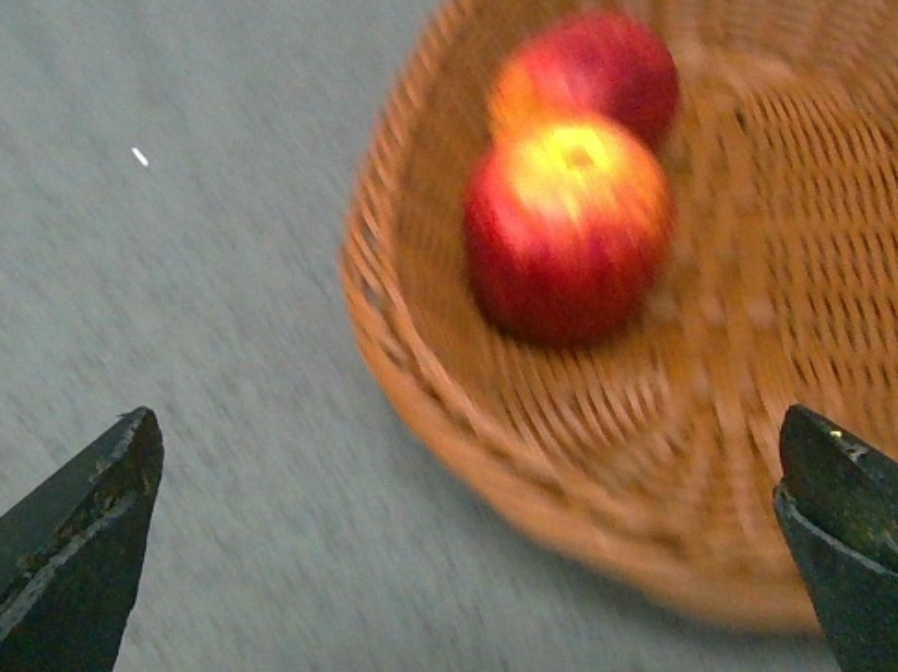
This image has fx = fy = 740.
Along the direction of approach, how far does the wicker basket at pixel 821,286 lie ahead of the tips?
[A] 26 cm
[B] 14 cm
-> [B]
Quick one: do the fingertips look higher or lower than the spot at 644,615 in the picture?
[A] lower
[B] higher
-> [B]
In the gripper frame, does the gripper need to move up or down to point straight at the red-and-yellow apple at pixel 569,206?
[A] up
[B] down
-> [B]
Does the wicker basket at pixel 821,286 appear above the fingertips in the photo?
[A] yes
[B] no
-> [A]
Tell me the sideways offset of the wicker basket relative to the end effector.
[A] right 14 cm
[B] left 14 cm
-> [A]
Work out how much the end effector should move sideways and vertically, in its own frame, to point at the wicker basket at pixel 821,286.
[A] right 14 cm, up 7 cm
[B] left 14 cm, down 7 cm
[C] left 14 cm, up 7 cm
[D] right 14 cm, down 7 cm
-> [D]
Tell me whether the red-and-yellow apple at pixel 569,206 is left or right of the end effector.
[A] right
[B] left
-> [A]
